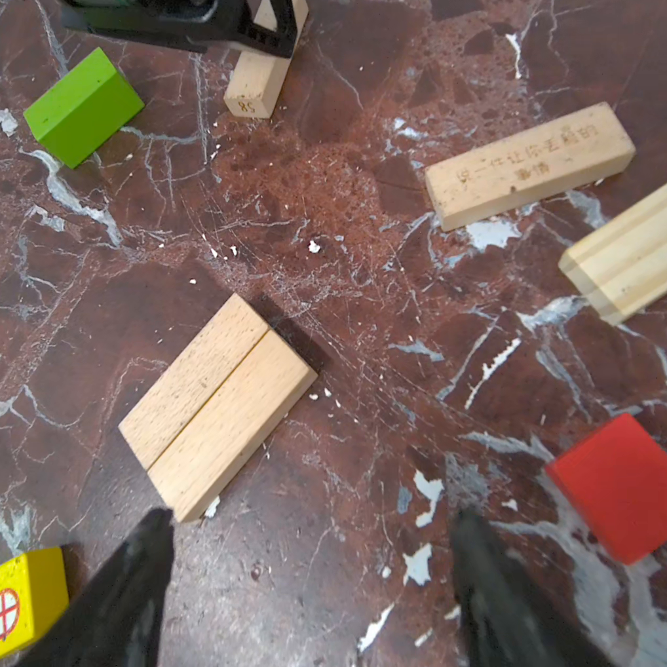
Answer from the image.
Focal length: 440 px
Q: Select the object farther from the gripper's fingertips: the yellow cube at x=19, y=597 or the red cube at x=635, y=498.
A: yellow cube
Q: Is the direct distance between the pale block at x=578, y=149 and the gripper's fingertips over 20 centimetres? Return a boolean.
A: false
